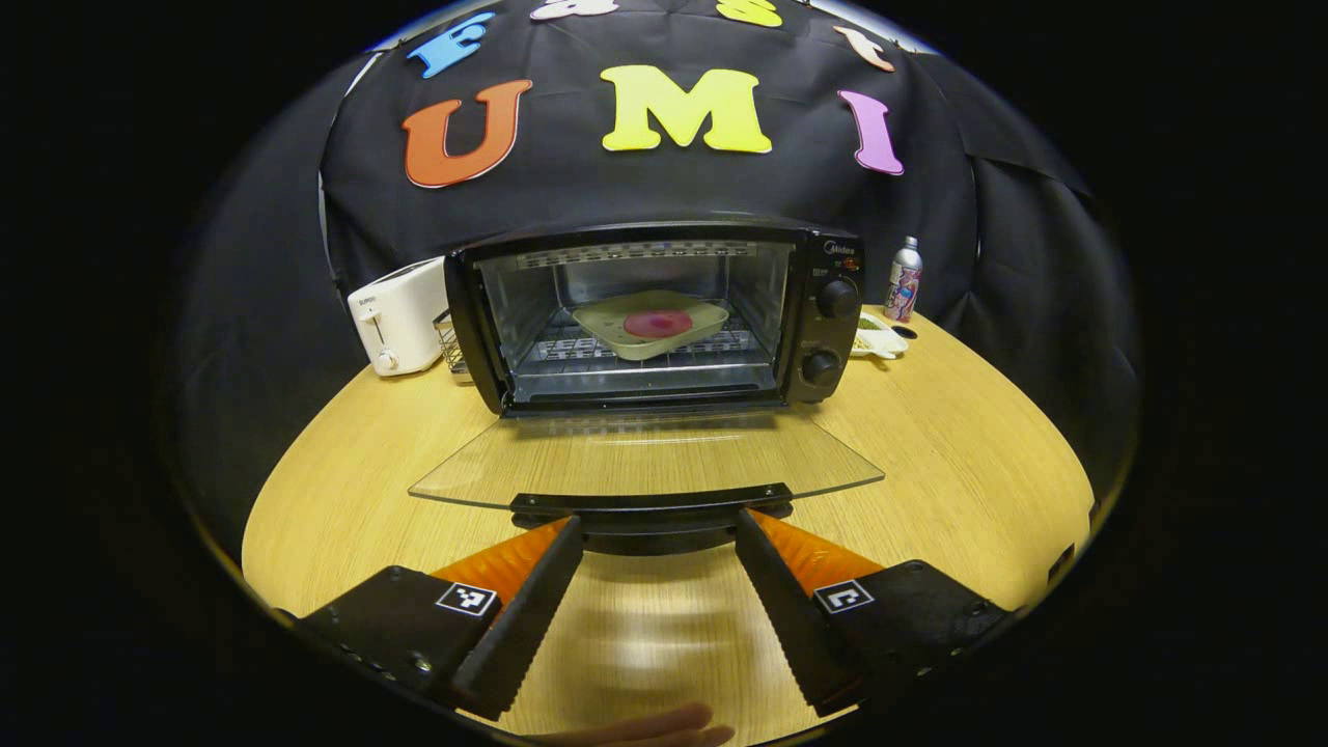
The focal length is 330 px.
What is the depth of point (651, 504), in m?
0.146
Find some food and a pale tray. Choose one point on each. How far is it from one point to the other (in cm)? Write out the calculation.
Food: at (658, 324), depth ≈ 33.9 cm
Pale tray: at (707, 315), depth ≈ 35.3 cm
Difference across the image ≈ 5.5 cm
Depth difference = 35.3 − 33.9 = 1.4 cm
Total distance = √(difference across the image² + depth difference²) = √(5.5² + 1.4²) = 5.7 cm
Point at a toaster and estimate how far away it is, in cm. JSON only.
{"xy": [399, 317], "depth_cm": 33.7}
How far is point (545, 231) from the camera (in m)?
0.219
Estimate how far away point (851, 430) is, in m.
0.290
